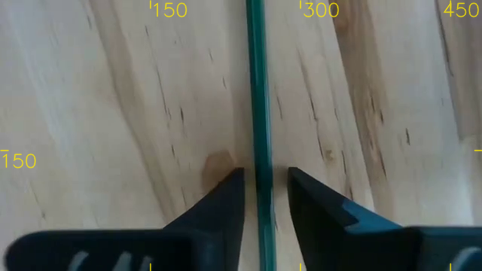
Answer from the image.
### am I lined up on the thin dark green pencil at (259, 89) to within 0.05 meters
yes

